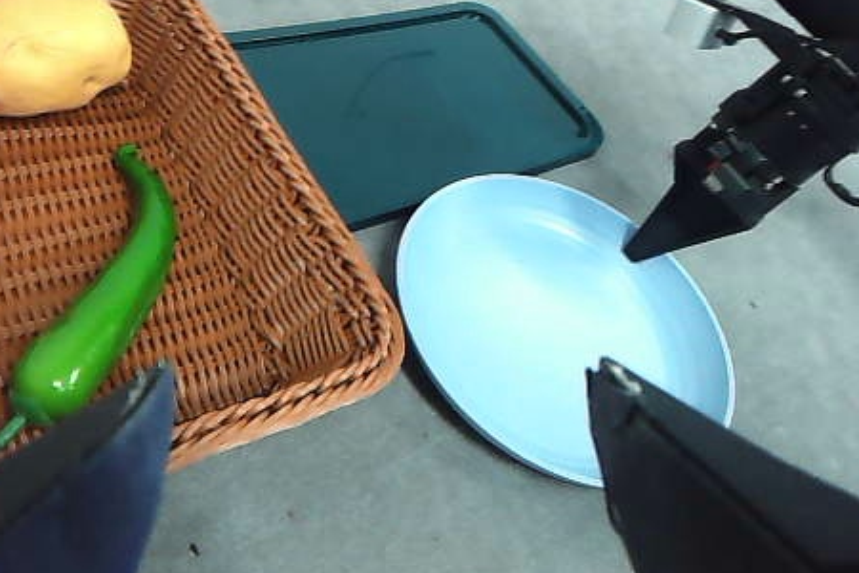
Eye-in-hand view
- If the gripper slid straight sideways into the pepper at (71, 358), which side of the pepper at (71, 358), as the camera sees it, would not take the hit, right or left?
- left
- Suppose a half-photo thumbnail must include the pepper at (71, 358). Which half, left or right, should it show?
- left
